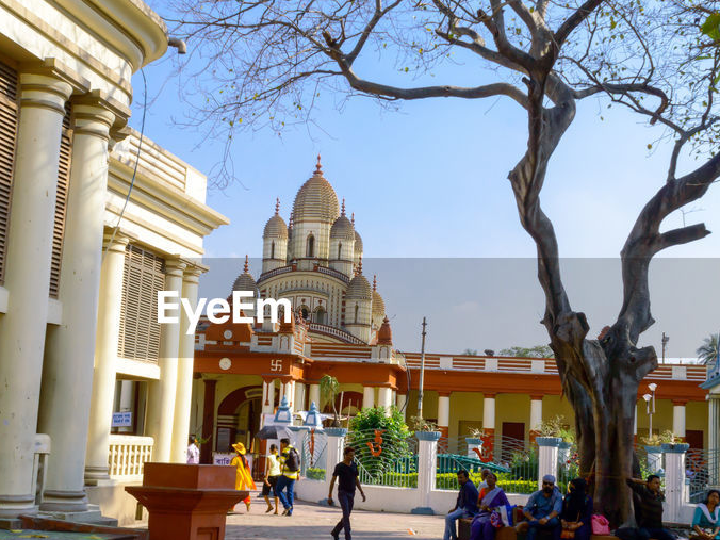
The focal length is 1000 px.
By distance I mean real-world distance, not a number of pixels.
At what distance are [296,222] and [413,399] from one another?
67.0 ft

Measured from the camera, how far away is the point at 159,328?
17138 mm

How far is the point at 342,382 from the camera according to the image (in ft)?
134

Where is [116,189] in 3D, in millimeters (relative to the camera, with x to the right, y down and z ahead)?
(-3698, -1225, 15050)

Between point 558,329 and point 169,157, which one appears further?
point 169,157

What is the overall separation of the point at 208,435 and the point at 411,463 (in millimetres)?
17891

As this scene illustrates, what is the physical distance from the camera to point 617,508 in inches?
538

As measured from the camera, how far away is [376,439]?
929 inches

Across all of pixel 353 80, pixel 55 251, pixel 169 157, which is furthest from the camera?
pixel 169 157

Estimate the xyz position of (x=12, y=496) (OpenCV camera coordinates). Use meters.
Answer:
(-3.43, 2.24, 9.65)

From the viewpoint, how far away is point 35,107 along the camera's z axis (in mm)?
10236

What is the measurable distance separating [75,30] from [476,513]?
8.79 meters

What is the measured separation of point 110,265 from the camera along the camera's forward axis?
586 inches

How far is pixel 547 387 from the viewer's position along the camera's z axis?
142 feet

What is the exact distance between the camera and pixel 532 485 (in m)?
22.7

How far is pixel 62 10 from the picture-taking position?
10439 mm

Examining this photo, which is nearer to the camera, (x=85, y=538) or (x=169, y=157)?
(x=85, y=538)

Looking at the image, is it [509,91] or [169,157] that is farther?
[169,157]

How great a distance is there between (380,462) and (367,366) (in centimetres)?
1659

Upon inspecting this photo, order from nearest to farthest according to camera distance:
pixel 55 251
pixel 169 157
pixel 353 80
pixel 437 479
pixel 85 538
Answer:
pixel 85 538, pixel 55 251, pixel 353 80, pixel 169 157, pixel 437 479

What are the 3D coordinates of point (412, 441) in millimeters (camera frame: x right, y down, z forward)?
(1477, 4836, 27929)

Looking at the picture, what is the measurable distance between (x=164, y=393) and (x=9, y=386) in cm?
756

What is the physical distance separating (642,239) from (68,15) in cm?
783
